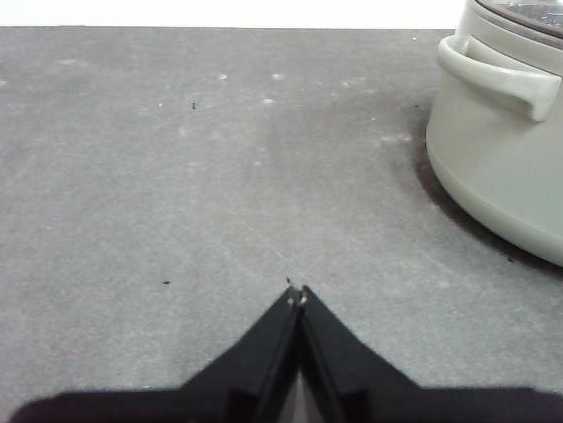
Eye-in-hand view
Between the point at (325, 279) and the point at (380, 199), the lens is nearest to the point at (325, 279).
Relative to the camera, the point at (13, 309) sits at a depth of 256 millimetres.
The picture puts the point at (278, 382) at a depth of 92 millimetres.
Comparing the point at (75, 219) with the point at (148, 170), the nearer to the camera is the point at (75, 219).
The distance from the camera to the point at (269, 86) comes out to 514 millimetres.
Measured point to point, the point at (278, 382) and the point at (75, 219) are 268 millimetres apart.
